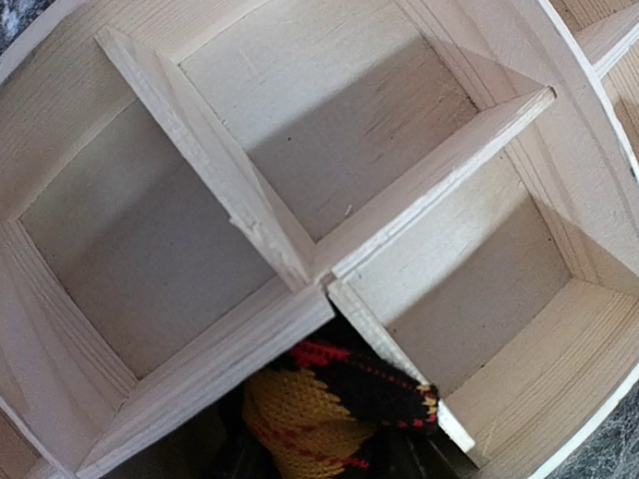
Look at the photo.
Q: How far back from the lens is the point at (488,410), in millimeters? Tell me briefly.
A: The camera sees the point at (488,410) at a depth of 104 mm.
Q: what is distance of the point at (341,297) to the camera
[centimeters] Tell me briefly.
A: In this image, the depth of the point at (341,297) is roughly 7.1 cm.
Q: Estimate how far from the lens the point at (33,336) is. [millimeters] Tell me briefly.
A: The point at (33,336) is at a depth of 80 mm.
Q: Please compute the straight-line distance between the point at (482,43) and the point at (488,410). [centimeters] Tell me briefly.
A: The estimated distance from the point at (488,410) to the point at (482,43) is 11.1 cm.
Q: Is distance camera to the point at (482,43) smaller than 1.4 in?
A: no
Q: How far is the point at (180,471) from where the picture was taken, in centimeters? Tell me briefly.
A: Seen from the camera, the point at (180,471) lies at a depth of 9.8 cm.
